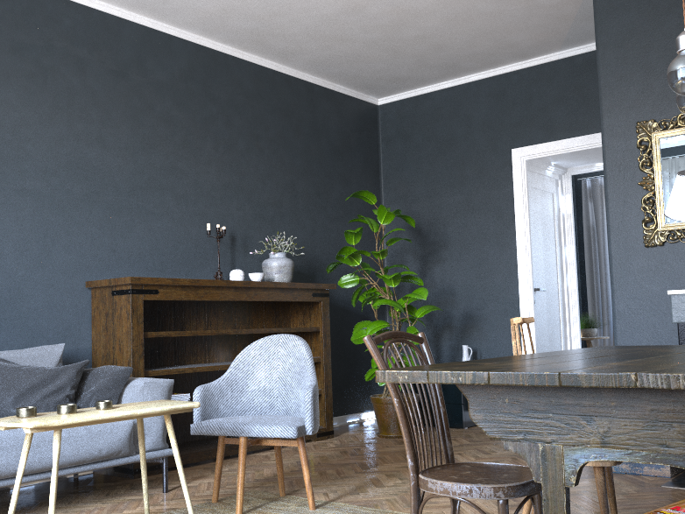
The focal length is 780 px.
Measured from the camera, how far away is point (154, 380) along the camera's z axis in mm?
4068

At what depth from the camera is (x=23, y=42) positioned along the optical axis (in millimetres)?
4590

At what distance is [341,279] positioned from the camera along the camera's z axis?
245 inches

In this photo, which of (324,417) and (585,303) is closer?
(324,417)

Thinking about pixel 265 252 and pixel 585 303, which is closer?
pixel 265 252

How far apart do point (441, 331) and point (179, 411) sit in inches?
161

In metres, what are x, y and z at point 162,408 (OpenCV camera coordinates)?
(-0.71, 0.59, 3.02)

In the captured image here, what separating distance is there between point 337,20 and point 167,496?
134 inches

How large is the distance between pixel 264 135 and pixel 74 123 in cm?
173

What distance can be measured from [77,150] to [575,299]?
15.0 ft

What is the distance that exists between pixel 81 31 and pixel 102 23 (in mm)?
178

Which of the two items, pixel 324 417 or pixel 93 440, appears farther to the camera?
pixel 324 417

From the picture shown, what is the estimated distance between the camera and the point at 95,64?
4977 millimetres

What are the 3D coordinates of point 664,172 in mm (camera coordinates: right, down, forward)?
(1921, -507, 4695)

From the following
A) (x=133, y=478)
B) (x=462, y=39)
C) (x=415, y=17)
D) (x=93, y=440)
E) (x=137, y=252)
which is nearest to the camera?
(x=93, y=440)

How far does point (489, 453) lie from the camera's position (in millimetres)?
4993

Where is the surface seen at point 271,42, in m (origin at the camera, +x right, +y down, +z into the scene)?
(-0.54, -1.62, 5.88)

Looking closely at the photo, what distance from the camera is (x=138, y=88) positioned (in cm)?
524

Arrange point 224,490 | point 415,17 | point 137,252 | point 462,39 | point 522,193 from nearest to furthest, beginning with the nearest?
point 224,490, point 137,252, point 415,17, point 462,39, point 522,193

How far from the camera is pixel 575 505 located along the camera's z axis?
3512mm

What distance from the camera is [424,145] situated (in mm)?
7131

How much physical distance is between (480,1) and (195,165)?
7.46 ft

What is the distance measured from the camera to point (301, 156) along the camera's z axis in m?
6.52
